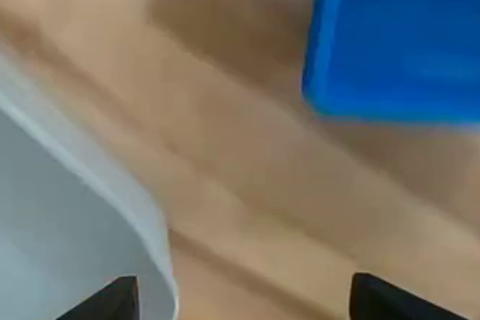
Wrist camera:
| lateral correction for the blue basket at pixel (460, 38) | right |
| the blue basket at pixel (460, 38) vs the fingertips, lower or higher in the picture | higher |
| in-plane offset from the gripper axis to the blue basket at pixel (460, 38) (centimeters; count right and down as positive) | (11, -6) |
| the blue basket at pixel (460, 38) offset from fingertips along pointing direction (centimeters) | 15 |
